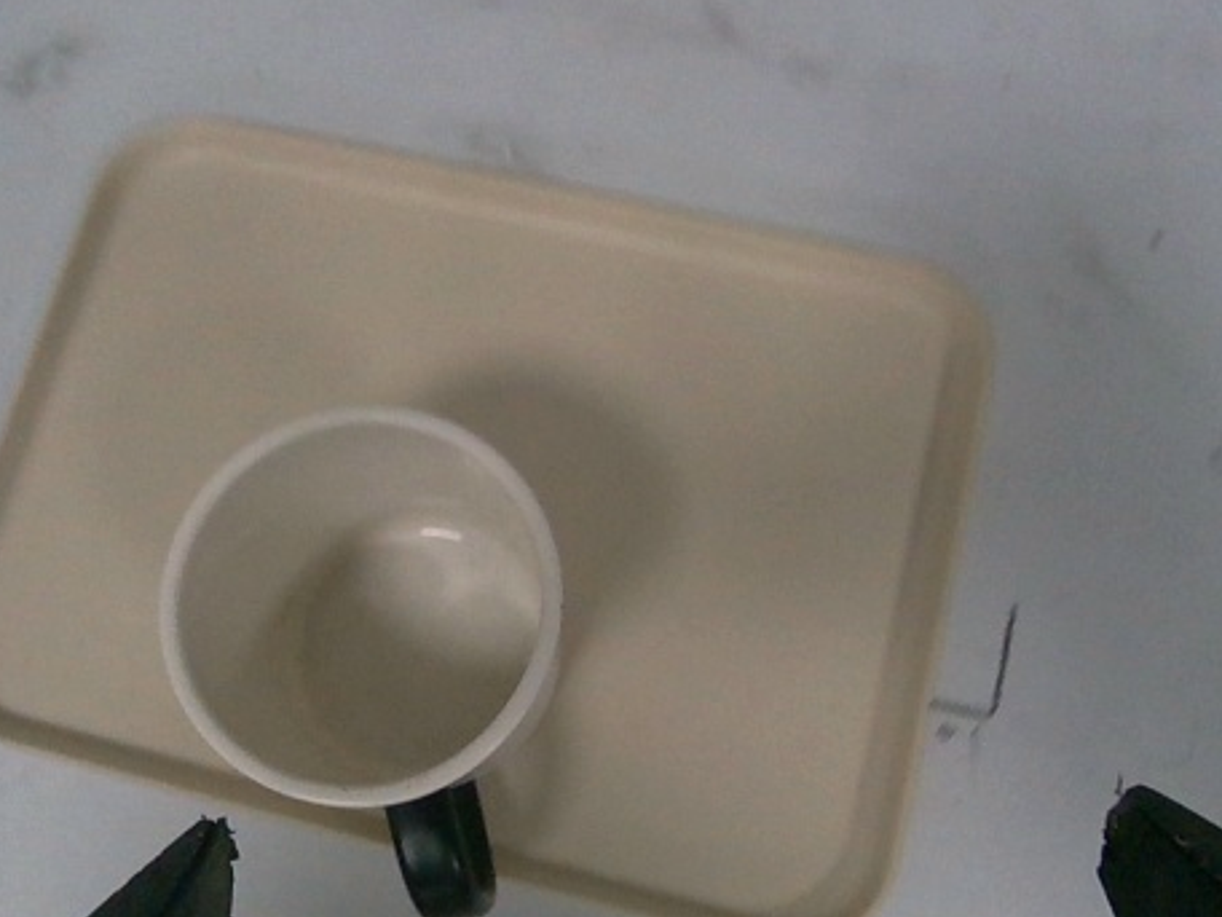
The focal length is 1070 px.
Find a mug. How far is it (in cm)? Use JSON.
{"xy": [363, 575], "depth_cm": 33.8}
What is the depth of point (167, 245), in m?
0.369
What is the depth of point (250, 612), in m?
0.297
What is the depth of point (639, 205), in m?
0.355
